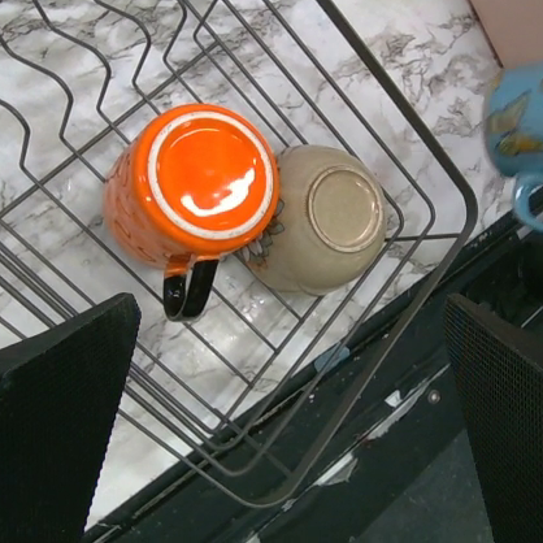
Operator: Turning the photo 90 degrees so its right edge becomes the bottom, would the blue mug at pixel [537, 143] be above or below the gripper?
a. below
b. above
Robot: a
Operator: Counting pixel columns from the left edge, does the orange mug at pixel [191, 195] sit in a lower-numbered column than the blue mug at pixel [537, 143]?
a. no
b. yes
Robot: b
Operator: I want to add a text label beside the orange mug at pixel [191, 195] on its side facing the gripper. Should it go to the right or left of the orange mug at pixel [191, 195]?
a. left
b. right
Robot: b
